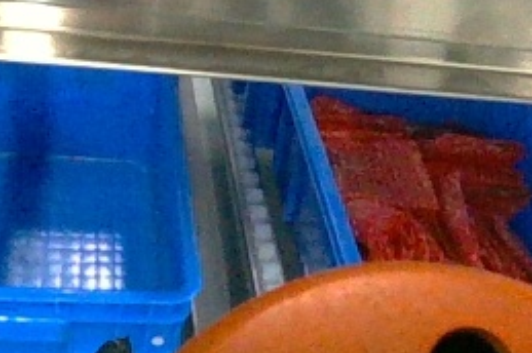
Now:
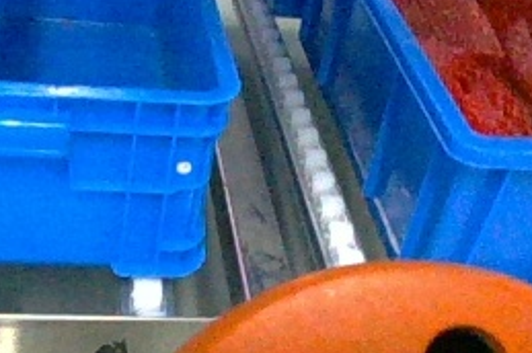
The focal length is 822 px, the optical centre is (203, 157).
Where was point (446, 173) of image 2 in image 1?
out of view
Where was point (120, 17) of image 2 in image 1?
[116, 143]
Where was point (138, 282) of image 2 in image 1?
out of view
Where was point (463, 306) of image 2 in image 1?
on the gripper
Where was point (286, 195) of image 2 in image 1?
hidden
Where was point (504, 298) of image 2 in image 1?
on the gripper
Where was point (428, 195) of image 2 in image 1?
out of view
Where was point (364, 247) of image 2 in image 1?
out of view
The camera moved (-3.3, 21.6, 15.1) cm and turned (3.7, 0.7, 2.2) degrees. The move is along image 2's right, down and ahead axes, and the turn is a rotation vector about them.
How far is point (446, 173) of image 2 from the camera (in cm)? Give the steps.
Match in image 1: out of view, so can't triangulate
Estimated depth ≈ 56.9 cm
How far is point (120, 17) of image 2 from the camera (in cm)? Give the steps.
Match in image 1: (116, 143)
Lens distortion: small
With the camera's turn undone = (116, 143) rotated by (-3.7, -0.7, -2.2) degrees = (106, 200)
Parallax in y = 200 - 17 = 183 px
Pixels from centre = 200 - 157 = 43 px
Depth = (focal length × move down - pixels from centre × move ahead) / parallax = (822 × 21.6 - 43 × 15.1) / 183 = (17755.2 - 649.3) / 183 = 17105.9 / 183 = 93.5 cm
